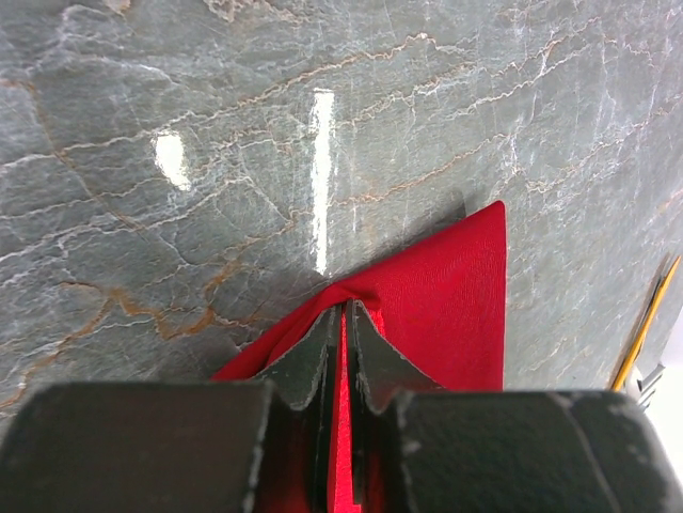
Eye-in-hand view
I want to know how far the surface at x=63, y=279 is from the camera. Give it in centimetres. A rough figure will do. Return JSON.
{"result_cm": 10}
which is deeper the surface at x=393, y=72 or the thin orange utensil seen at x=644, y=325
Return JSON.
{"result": "thin orange utensil seen at x=644, y=325"}
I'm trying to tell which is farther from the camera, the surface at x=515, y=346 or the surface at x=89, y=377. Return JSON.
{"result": "surface at x=515, y=346"}
